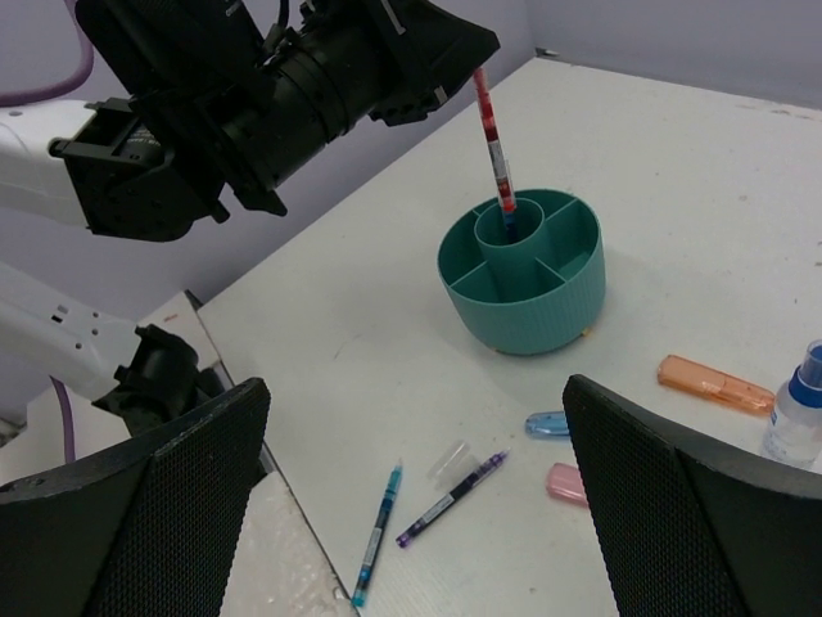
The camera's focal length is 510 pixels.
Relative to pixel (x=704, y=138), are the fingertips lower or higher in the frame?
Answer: In the frame, the fingertips appear lower than pixel (x=704, y=138).
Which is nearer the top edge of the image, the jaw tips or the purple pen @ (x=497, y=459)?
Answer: The jaw tips are nearer the top of the image than the purple pen @ (x=497, y=459).
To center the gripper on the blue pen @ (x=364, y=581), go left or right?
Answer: Left.
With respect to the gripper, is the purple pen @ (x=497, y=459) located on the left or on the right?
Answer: Right, as far as I can tell.
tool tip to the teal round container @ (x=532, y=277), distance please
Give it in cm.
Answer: The gap is 32.0 cm.
